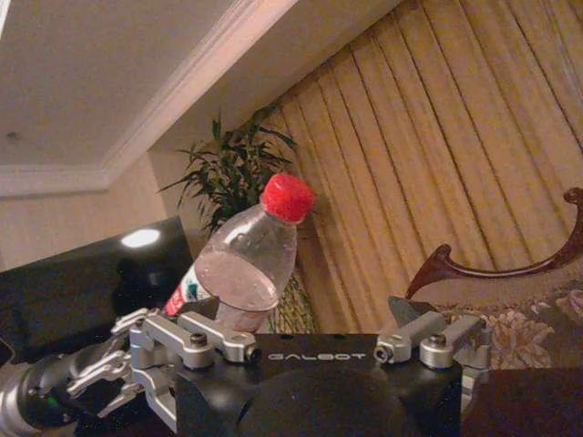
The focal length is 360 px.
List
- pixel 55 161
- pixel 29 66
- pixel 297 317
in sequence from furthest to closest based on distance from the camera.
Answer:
pixel 55 161 → pixel 297 317 → pixel 29 66

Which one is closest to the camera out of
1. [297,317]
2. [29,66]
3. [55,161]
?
[29,66]

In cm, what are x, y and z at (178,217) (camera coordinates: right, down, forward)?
(-78.5, -3.1, 255.8)

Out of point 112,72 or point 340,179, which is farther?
point 340,179

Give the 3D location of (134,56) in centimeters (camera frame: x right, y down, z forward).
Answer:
(-86.8, -93.5, 200.5)

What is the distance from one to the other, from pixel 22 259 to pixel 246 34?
2.22 metres

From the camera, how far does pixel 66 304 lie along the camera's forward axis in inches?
89.26

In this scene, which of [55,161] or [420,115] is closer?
[420,115]

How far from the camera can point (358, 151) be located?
2.50 meters

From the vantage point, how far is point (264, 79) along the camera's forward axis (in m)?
2.44

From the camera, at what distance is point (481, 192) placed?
2.04 metres

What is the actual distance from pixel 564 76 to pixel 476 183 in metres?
0.64

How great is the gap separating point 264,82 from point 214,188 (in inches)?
32.77

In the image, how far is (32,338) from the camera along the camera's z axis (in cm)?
203.4

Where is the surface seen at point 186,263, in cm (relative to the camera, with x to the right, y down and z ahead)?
(-70.0, 29.3, 246.8)

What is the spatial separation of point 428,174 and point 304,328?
122.7cm

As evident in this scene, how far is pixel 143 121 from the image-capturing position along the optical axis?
2.67m

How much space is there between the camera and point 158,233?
249.8cm

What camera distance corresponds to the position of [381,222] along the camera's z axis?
2.47m

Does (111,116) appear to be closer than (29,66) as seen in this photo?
No

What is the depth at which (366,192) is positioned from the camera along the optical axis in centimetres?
249.7

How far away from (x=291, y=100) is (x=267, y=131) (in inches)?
21.88

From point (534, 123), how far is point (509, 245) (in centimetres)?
66.4
